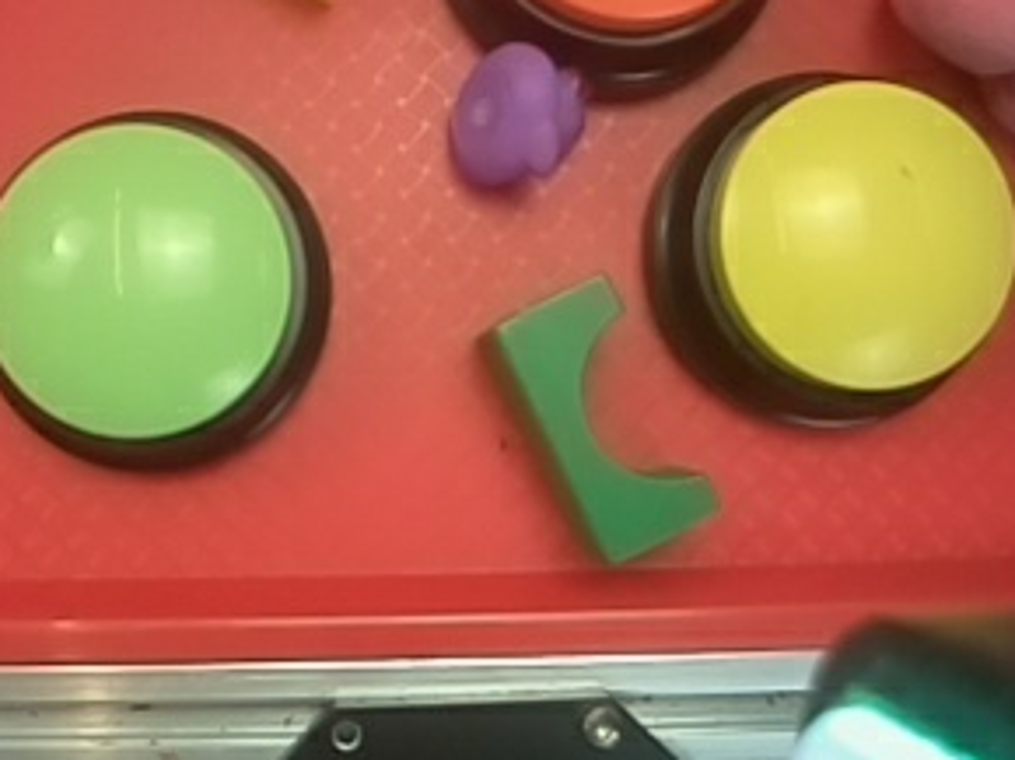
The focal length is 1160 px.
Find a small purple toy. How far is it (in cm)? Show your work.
Pixel: (516, 110)
Endpoints: (473, 182), (553, 63)
Apparent size = sqrt((553 - 473)^2 + (182 - 63)^2) = 143 px
Actual size ≈ 3.3 cm
Depth = focal length * actual size / apparent size = 1160 * 3.3 / 143 = 26.8 cm
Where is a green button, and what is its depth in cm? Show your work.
Pixel: (141, 278)
Endpoints: (148, 117), (148, 467)
Apparent size = 467 - 117 = 350 px
Actual size ≈ 8.0 cm
Depth = focal length * actual size / apparent size = 1160 * 8.0 / 350 = 26.5 cm
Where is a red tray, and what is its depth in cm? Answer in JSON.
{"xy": [358, 590], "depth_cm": 28.3}
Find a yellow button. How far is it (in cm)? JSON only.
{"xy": [859, 236], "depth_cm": 25.1}
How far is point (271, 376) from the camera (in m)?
0.26
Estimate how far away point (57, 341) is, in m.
0.25
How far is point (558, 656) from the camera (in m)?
0.28
